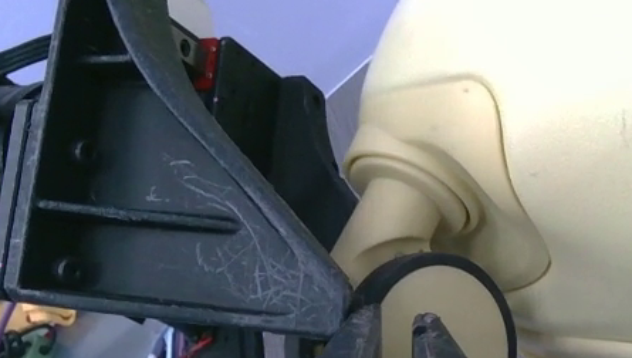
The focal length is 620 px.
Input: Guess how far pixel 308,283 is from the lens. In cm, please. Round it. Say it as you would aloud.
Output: Fourteen centimetres
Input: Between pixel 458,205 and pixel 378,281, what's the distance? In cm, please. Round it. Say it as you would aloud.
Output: Three centimetres
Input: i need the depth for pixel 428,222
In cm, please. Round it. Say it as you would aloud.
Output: Seventeen centimetres
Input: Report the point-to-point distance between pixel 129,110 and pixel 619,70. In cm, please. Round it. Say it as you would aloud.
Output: Twelve centimetres
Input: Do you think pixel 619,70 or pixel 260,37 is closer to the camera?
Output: Pixel 619,70
